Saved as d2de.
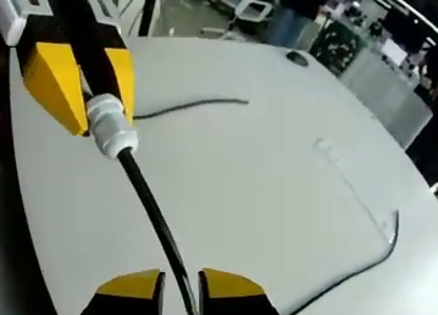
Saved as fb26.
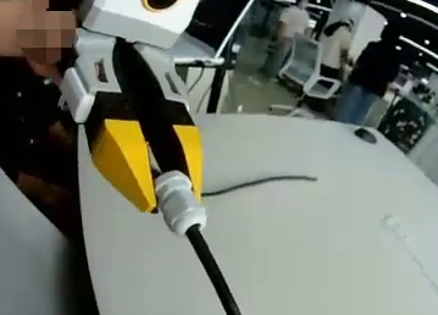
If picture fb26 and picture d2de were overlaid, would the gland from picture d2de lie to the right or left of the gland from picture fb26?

left

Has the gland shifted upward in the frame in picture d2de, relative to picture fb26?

yes

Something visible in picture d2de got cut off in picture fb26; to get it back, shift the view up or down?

down

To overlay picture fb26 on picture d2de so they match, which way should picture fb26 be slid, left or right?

left

